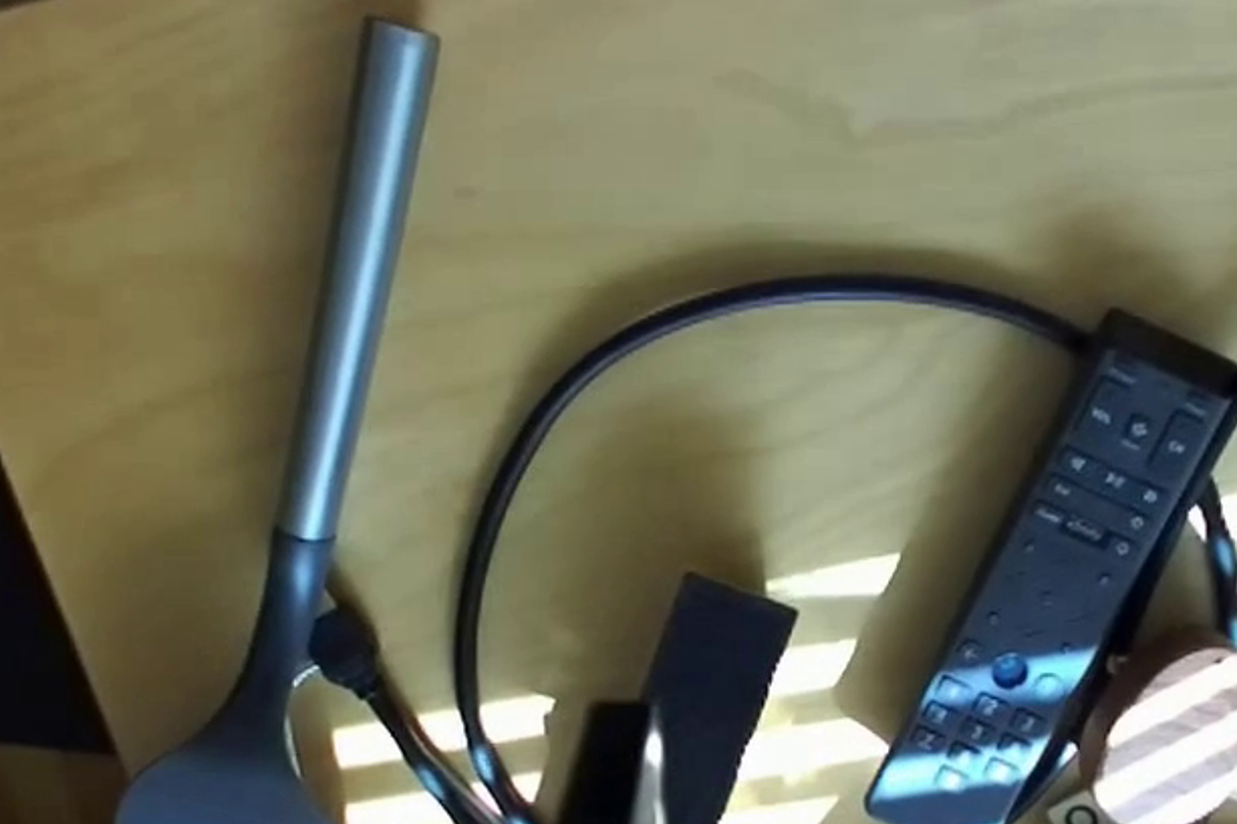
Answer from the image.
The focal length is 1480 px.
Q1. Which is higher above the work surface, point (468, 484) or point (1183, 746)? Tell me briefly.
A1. Point (1183, 746) is higher.

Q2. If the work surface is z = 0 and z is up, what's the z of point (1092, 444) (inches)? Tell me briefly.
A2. It's 1.0 inches up.

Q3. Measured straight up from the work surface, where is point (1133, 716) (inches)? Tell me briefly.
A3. Its height is 1.3 inches.

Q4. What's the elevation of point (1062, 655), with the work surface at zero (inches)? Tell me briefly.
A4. It's 1.0 inches up.

